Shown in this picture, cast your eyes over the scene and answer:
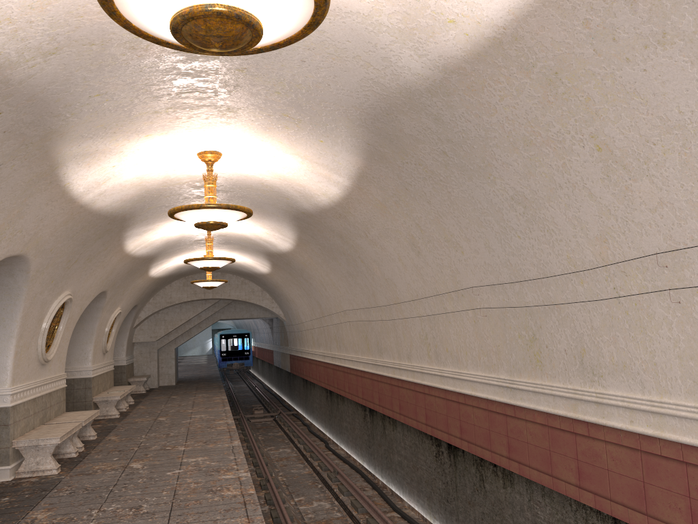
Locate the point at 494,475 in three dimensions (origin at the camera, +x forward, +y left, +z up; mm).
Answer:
(6673, -1607, -2359)

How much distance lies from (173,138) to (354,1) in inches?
135

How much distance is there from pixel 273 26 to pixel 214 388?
62.8ft

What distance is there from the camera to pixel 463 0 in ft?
11.5

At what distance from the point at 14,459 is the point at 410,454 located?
570 cm

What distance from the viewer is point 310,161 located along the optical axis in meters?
7.16

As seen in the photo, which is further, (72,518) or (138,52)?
(72,518)

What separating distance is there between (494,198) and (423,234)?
179 cm

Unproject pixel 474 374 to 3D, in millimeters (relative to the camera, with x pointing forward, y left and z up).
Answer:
(6813, -1417, -1271)

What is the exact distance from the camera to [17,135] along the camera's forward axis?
4.92 metres

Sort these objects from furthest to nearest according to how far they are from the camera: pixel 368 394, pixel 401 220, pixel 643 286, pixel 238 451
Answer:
pixel 368 394
pixel 238 451
pixel 401 220
pixel 643 286

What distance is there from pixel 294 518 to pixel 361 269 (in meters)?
3.97

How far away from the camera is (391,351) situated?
9892 millimetres

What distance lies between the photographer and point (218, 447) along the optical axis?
9.72 m

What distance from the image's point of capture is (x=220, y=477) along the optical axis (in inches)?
302

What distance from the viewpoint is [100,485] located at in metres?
7.59

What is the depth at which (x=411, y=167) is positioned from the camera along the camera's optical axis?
5894 millimetres

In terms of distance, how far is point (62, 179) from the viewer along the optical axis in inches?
250

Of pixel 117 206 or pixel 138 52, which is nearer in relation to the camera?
pixel 138 52

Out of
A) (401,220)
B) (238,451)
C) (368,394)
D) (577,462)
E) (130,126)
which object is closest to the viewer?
(577,462)

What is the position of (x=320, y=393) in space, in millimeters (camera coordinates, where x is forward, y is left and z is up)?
(17083, 819, -3708)

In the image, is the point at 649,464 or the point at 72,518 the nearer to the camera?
the point at 649,464

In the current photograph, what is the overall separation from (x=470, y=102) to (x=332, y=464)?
9004mm
